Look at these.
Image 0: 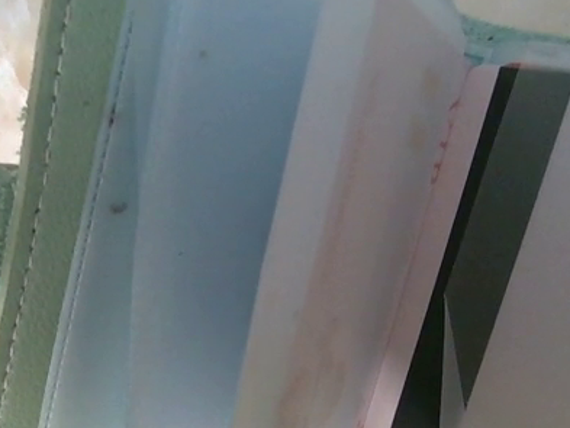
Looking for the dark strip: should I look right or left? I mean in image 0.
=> Right.
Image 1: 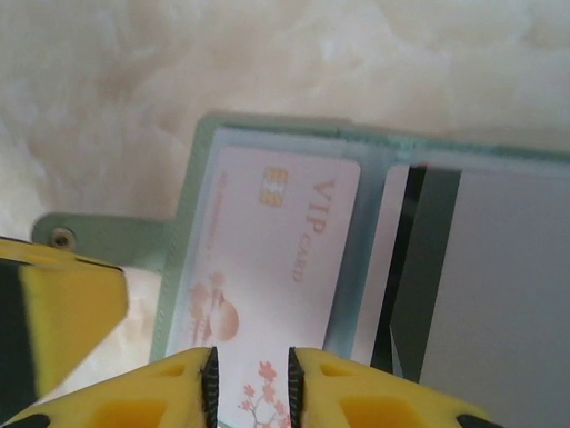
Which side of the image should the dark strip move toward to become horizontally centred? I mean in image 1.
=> Left.
